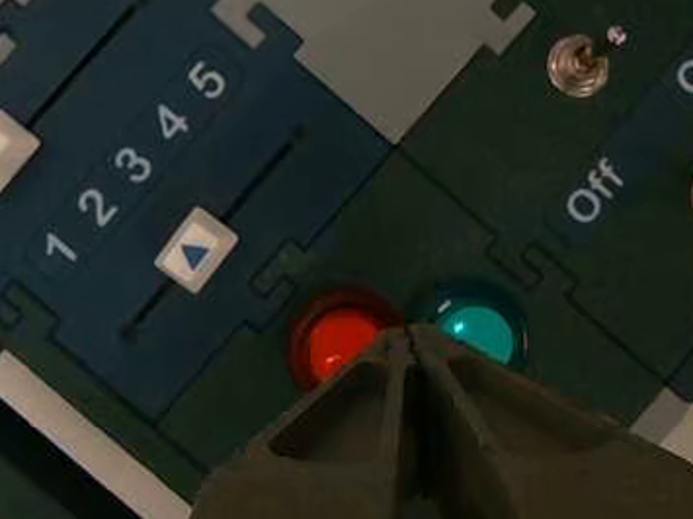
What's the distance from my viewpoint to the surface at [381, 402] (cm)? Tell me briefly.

From the viewpoint of this photo, the surface at [381, 402] is 10.5 centimeters away.

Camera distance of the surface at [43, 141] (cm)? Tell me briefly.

The camera is separated from the surface at [43, 141] by 22.7 centimeters.

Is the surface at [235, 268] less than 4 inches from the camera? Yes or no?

no

